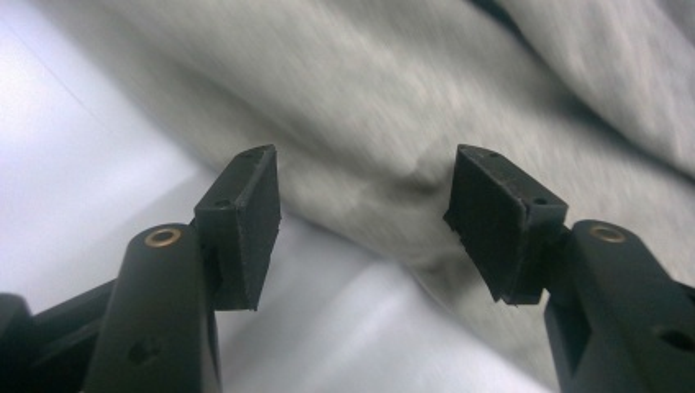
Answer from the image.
Of the spot at 594,108 and the spot at 223,195, nearest the camera position is the spot at 223,195.
As far as I can tell, the spot at 61,351 is 62 mm from the camera.
The range from the camera to the spot at 4,128 is 100 mm.
